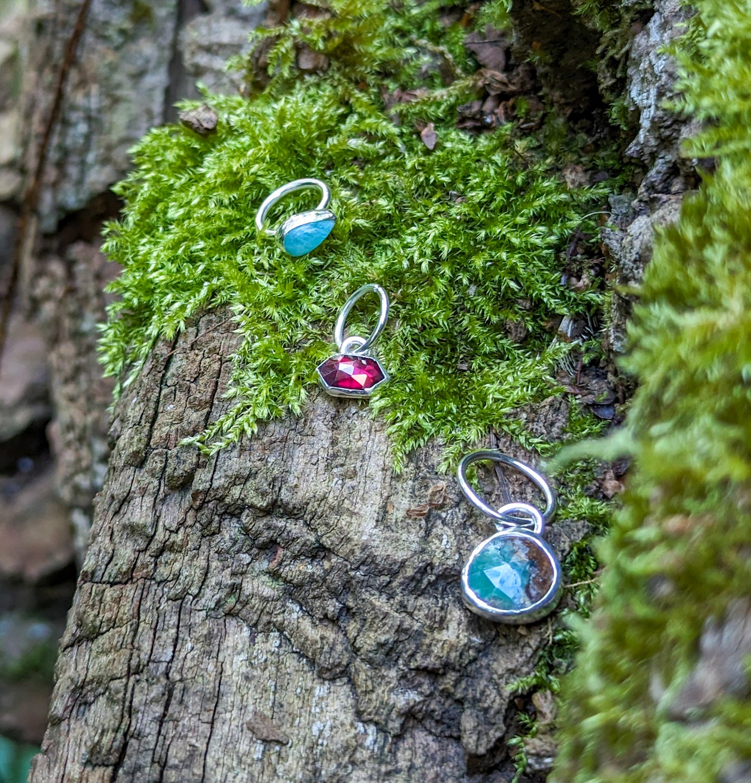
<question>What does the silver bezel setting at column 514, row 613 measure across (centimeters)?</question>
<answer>1.4 cm</answer>
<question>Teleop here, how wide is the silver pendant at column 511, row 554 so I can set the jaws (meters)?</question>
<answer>0.012 m</answer>
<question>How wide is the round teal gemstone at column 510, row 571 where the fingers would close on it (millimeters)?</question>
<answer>12 mm</answer>
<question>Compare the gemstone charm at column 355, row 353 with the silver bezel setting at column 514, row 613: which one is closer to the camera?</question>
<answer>the silver bezel setting</answer>
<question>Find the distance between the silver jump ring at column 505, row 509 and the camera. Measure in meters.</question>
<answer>0.154 m</answer>
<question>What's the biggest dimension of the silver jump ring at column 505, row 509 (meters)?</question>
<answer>0.016 m</answer>
